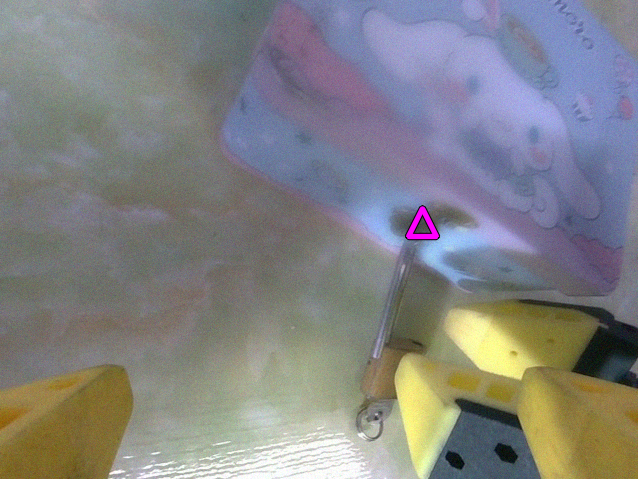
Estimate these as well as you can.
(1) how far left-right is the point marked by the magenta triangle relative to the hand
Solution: right 39 millimetres
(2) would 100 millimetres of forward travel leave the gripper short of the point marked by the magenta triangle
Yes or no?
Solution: no
